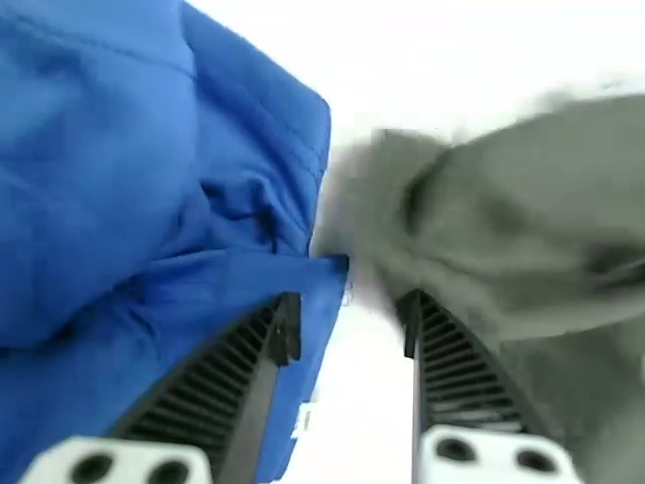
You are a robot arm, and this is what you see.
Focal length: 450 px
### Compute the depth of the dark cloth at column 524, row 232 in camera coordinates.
I'd say 14.0 cm.

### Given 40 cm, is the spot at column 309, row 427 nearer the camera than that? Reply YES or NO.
YES

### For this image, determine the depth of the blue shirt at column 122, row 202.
Around 11.7 cm.

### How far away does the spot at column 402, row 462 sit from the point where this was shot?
It's roughly 17.0 cm from the lens.

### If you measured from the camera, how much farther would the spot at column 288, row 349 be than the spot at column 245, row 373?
Roughly 2.3 cm farther from the camera.

